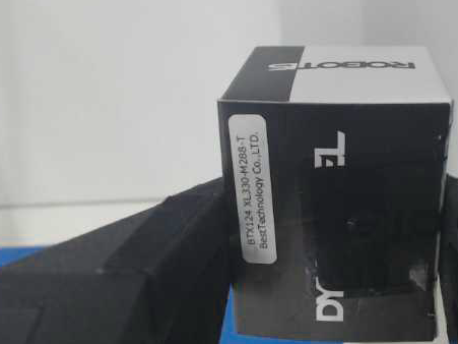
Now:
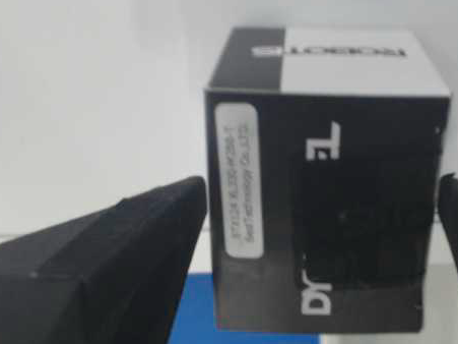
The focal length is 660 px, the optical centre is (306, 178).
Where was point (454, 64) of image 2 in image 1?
[452, 41]
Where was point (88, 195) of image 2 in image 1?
[127, 168]
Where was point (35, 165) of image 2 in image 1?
[80, 141]
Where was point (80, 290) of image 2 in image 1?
on the gripper
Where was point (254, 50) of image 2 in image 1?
moved
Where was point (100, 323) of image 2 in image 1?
on the gripper
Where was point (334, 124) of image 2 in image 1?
moved
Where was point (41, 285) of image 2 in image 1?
on the gripper
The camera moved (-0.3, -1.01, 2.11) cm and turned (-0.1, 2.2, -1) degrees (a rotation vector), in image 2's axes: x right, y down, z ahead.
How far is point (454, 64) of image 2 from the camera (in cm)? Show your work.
Match in image 1: (452, 41)
Lens distortion: small
With the camera's turn undone = (452, 41) rotated by (0.1, -2.2, 1) degrees = (428, 43)
Disparity in x = 428 - 454 = -26 px
Pixels from centre = 428 - 306 = 122 px
Depth = (focal length · move right - pixels from centre · move ahead) / disparity = (660 · (-0.3) - 122 · 2.11) / (-26) = (-198 - 257.42) / (-26) = -455.42 / (-26) = 17.5 cm
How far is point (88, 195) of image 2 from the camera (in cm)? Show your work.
Match in image 1: (127, 168)
Lens distortion: small
With the camera's turn undone = (127, 168) rotated by (0.1, -2.2, 1) degrees = (100, 163)
Disparity in y = 163 - 195 = -32 px
Pixels from centre = 163 - 178 = -15 px
Depth = (focal length · move down - pixels from centre · move ahead) / disparity = (660 · (-1.01) - (-15) · 2.11) / (-32) = (-666.6 - (-31.65)) / (-32) = -634.95 / (-32) = 19.8 cm
